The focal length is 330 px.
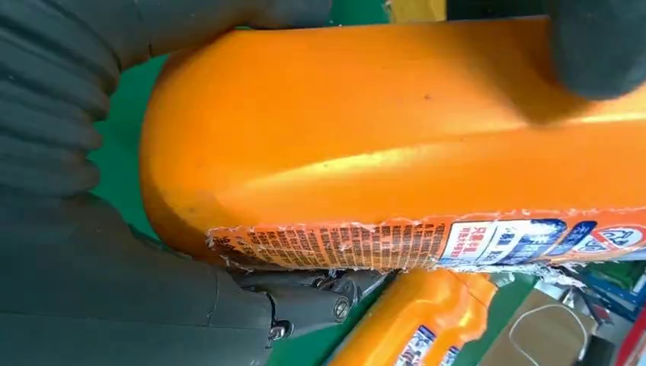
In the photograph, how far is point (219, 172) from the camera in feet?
0.247

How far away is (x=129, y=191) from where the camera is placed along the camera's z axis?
17.6 centimetres

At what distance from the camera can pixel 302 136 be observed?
74 mm

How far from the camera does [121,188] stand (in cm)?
17.3
